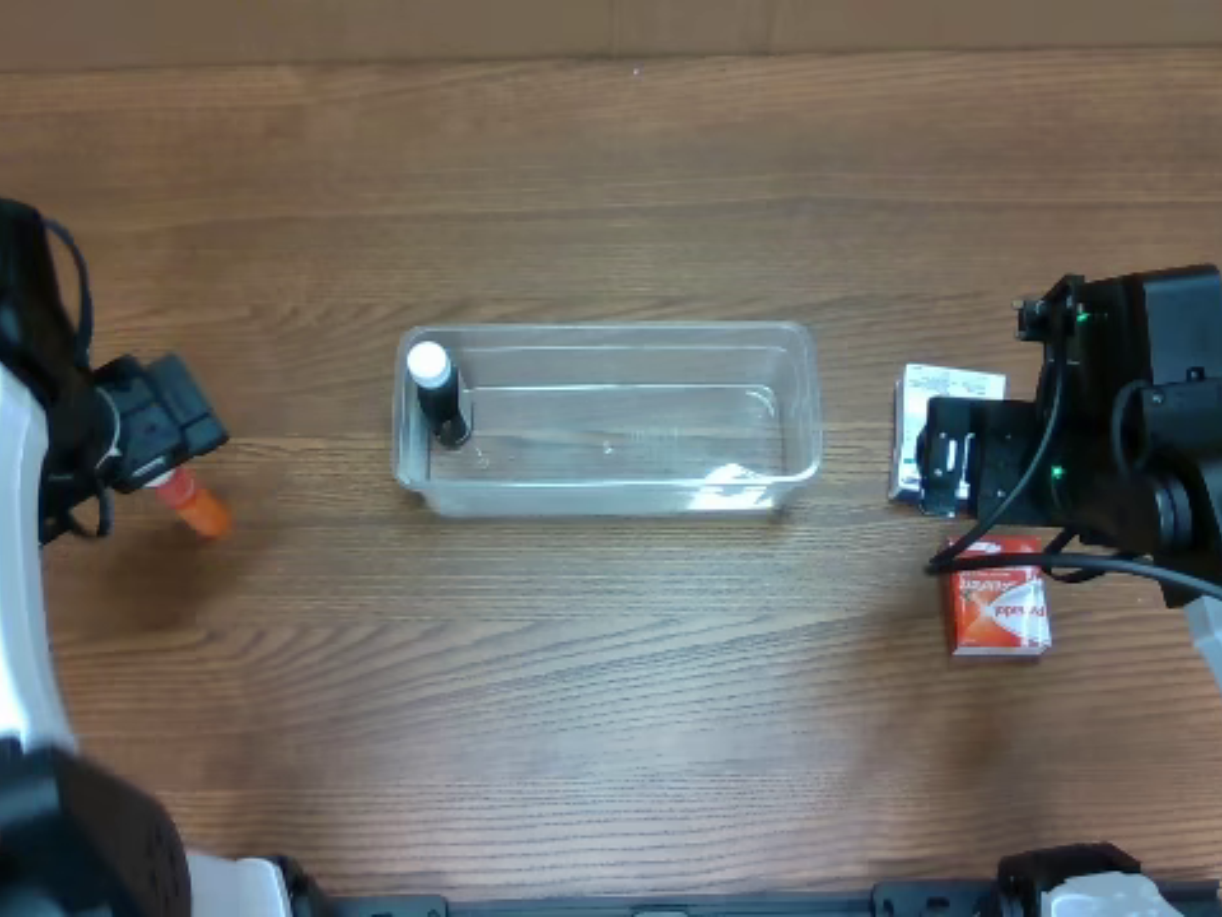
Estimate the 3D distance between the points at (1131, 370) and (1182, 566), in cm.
9.7
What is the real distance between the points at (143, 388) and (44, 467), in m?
0.081
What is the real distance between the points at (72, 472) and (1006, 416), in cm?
50.9
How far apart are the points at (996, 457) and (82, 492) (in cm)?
51.1
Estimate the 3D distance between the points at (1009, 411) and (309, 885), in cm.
49.5
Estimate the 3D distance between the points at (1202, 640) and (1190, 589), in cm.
2.1
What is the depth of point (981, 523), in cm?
62.3
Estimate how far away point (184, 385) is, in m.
0.708
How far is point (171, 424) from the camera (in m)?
0.680
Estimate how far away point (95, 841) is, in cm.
41.1
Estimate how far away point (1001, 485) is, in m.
0.623
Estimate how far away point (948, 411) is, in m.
0.639
